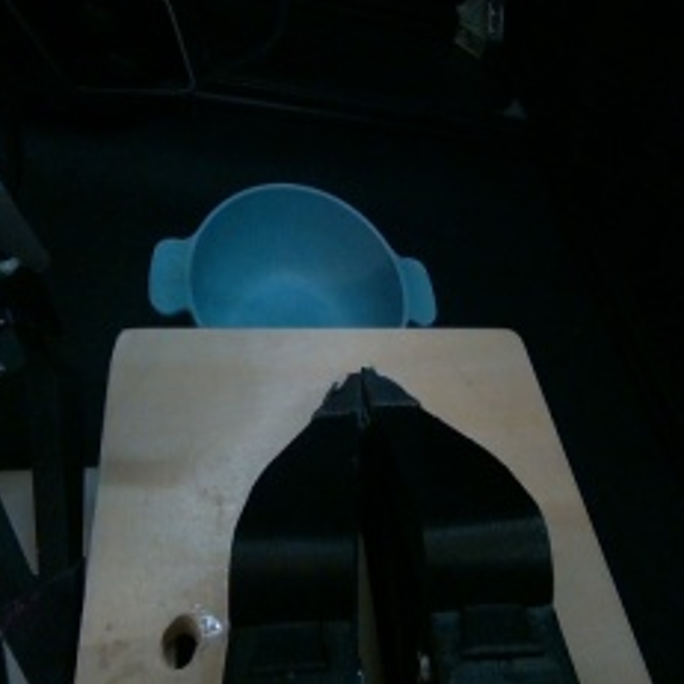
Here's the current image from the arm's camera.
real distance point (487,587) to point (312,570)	2.7 centimetres
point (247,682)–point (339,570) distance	1.8 centimetres
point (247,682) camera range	6.6 centimetres
